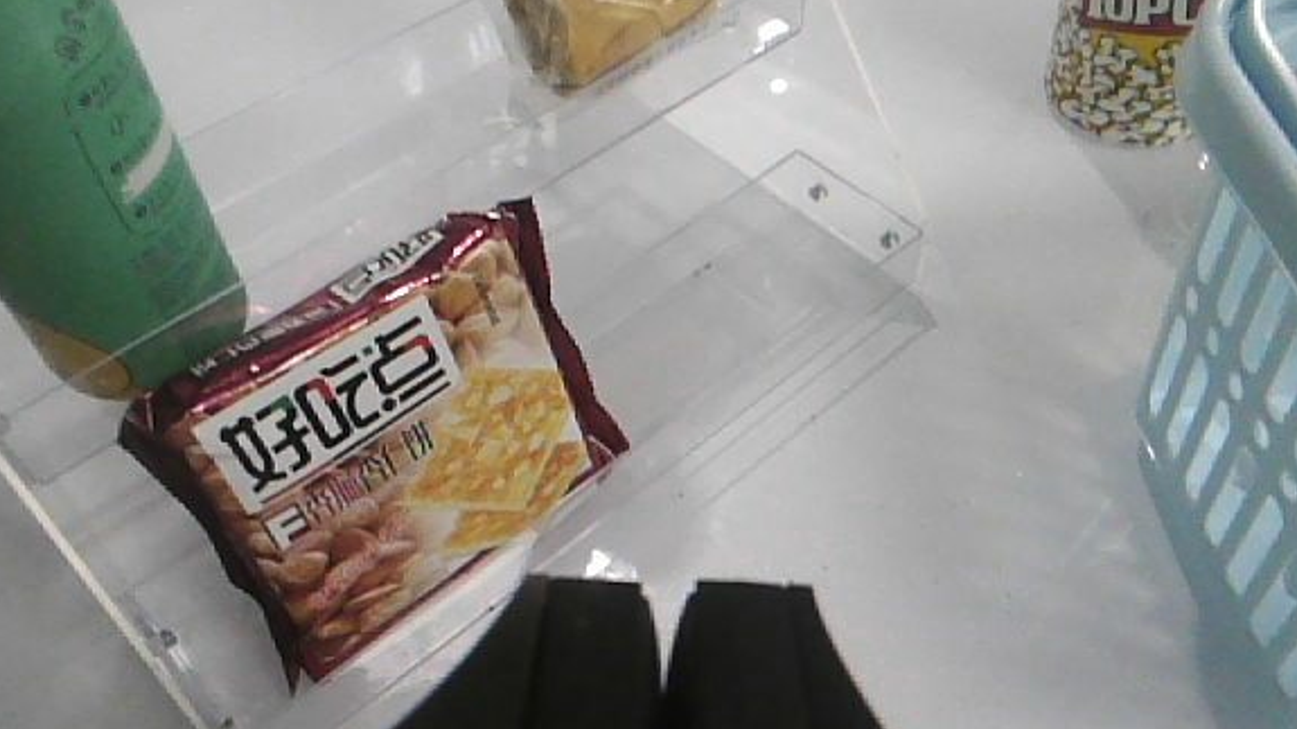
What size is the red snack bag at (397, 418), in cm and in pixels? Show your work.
Physical size ≈ 13.5 cm
Edge pixels: (218, 547), (552, 308)
Apparent size = √((552 − 218)² + (547 − 308)²) = 411 px
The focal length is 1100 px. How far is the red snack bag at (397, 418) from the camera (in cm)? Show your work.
Distance from the camera = focal length × physical size ÷ apparent size = 1100 × 13.5 ÷ 411 = 36.1 cm
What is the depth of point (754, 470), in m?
0.457
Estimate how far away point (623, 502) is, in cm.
44.9
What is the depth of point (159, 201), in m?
0.318
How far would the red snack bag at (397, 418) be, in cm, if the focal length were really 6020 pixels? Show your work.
Distance from the camera = focal length × physical size ÷ apparent size = 6020 × 13.5 ÷ 411 = 197.7 cm
